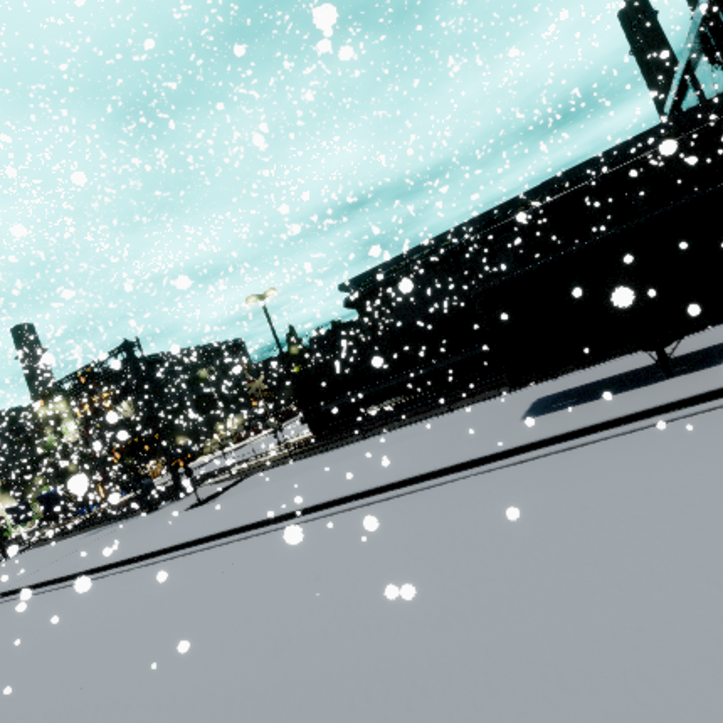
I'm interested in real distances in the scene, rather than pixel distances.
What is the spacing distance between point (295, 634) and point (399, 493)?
553cm

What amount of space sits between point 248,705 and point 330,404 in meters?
24.4

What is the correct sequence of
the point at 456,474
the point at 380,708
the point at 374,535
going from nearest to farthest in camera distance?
1. the point at 380,708
2. the point at 374,535
3. the point at 456,474

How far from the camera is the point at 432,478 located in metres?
12.7

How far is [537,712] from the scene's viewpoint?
175 inches

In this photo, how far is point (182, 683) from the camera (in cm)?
726

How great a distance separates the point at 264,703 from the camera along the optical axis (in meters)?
6.02

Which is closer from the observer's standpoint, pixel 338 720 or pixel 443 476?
pixel 338 720

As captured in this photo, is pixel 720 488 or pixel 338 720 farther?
pixel 720 488

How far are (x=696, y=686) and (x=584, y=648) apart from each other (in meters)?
1.01

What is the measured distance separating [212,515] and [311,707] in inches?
548

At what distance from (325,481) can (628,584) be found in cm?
1167

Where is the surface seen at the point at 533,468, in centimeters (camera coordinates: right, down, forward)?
(334, 211, 1093)

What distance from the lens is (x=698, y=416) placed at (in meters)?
10.3

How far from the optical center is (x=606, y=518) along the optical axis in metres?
7.49

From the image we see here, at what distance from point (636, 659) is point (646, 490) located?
374 cm

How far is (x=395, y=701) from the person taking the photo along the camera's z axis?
17.1 feet

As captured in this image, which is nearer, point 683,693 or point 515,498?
point 683,693

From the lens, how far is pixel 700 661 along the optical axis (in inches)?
172

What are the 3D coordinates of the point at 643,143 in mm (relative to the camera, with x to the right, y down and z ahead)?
(18741, -14640, 37139)

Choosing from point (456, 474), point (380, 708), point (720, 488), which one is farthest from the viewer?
point (456, 474)

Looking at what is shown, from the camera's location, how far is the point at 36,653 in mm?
11217

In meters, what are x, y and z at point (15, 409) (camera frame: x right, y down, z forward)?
(-45.31, 6.32, 67.50)
